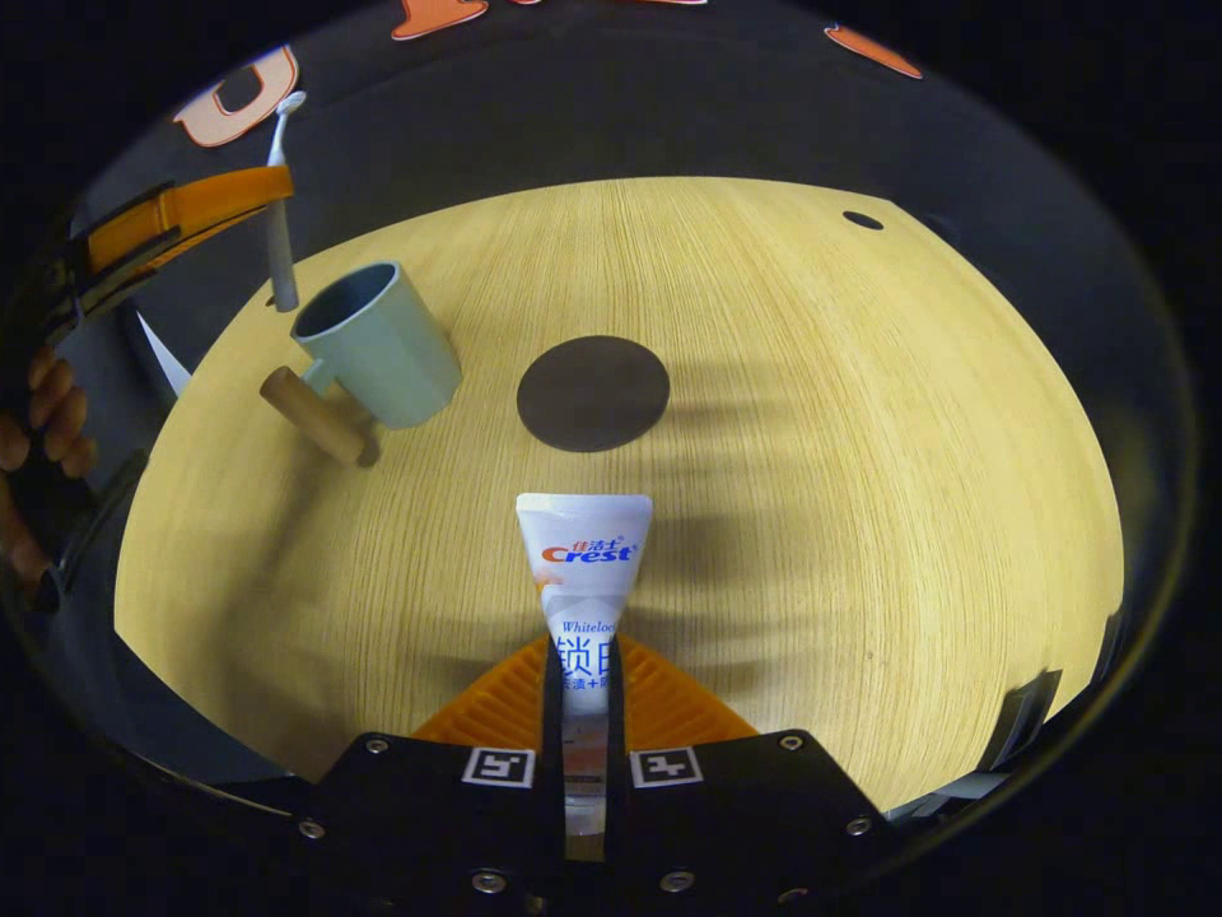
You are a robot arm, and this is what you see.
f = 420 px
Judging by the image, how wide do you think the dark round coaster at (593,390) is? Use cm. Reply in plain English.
Width-wise, the dark round coaster at (593,390) comes in at 8.8 centimetres.
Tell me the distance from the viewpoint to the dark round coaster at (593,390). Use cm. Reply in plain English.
Along the camera's viewing axis, the dark round coaster at (593,390) is 23.1 centimetres out.
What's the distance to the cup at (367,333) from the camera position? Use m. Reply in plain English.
The cup at (367,333) sits 0.177 metres from the camera.
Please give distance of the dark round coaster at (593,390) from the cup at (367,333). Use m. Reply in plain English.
The estimated distance from the cup at (367,333) to the dark round coaster at (593,390) is 0.129 metres.
